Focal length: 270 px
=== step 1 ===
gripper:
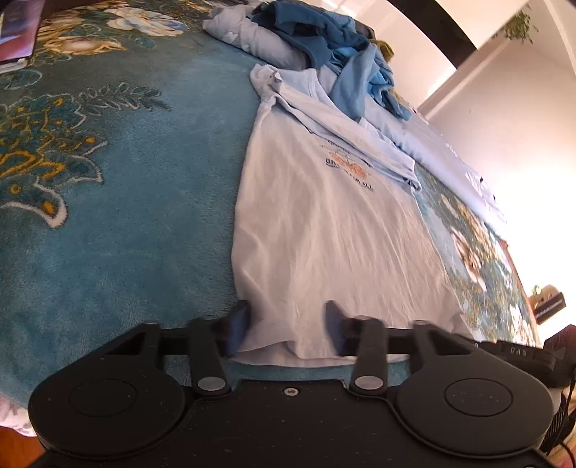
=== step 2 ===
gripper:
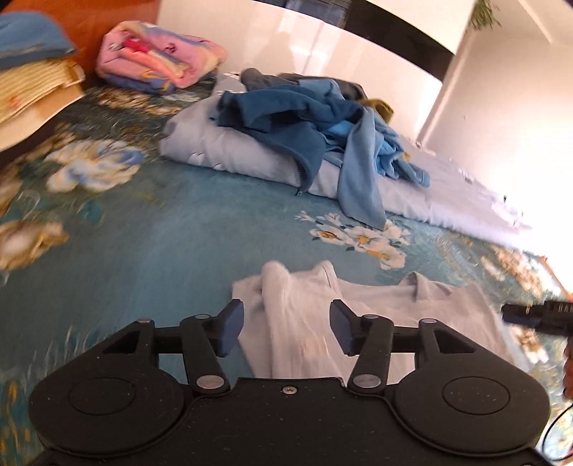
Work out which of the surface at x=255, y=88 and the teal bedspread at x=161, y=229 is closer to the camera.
The teal bedspread at x=161, y=229.
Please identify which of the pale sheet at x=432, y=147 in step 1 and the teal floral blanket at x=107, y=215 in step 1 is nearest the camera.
The teal floral blanket.
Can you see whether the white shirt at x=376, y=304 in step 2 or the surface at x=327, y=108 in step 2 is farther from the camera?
The surface at x=327, y=108 in step 2.
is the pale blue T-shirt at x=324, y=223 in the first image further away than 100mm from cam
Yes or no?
Yes.
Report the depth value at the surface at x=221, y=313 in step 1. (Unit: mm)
~148mm.
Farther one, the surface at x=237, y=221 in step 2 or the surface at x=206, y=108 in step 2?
The surface at x=206, y=108 in step 2.
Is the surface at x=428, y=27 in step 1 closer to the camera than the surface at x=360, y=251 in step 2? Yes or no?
No.
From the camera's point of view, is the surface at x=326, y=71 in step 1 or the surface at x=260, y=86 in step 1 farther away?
The surface at x=326, y=71 in step 1.
